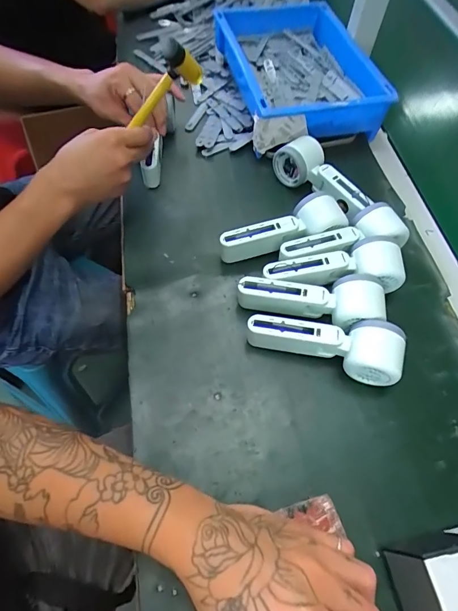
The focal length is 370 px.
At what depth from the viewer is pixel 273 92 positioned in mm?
608

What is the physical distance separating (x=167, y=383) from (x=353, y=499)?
8.76 inches

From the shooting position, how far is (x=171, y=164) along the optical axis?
23.92 inches

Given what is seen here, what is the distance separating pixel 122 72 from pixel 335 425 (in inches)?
22.23

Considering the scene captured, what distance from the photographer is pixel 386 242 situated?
0.443 m

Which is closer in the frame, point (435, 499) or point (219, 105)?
point (435, 499)

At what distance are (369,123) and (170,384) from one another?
51.9 centimetres

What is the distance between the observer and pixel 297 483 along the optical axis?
36.5 cm

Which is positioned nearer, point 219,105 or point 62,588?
point 62,588

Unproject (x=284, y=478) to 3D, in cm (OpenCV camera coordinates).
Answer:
(5.5, 17.2, 36.7)

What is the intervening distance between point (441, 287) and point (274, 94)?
0.404 m

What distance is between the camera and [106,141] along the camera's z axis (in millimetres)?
428

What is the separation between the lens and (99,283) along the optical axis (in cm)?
66.7

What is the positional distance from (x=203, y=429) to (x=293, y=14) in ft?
2.587

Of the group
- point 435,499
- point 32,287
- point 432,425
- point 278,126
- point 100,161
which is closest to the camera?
point 435,499

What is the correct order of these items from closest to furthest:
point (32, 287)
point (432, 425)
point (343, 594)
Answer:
point (343, 594), point (432, 425), point (32, 287)

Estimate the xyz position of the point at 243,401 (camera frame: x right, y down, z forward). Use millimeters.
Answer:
(16, 105, 404)

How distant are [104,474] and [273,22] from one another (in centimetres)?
86.1

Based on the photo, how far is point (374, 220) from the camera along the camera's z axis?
47.0 cm

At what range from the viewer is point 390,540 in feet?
1.133

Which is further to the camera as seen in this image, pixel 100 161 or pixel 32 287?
pixel 32 287

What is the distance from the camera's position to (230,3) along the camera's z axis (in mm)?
864

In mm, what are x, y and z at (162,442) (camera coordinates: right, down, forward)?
(-68, 141, 382)
